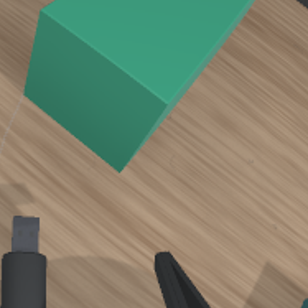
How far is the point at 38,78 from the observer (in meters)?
0.143

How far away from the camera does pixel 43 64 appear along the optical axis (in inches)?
5.35

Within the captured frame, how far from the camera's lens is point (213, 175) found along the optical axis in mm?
172

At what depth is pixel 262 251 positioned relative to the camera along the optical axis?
0.536 ft

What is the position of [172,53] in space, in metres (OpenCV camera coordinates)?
(0.006, -0.031, 0.128)

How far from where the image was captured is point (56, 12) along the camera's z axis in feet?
0.392

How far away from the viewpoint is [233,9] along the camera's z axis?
152 millimetres

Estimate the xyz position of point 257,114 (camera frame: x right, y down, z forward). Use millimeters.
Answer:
(50, -18, 198)

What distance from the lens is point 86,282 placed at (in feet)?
0.435

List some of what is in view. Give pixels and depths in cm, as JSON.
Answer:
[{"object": "block", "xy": [145, 30], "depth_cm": 12.9}, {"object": "plug", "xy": [23, 295], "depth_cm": 11.2}]

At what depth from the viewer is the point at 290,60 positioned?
9.04 inches
